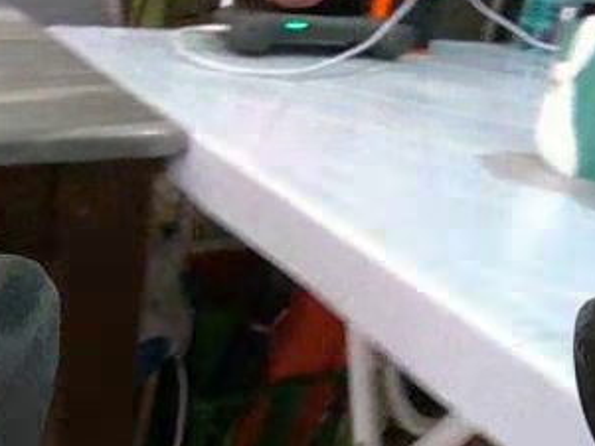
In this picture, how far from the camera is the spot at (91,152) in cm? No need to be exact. 47 centimetres
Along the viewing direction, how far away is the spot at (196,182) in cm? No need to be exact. 51 centimetres
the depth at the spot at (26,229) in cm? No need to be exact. 50 centimetres
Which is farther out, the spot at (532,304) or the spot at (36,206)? The spot at (36,206)
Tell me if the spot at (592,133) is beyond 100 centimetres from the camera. No
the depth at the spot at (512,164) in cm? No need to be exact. 54 centimetres
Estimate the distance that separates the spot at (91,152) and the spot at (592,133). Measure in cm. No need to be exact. 31 centimetres
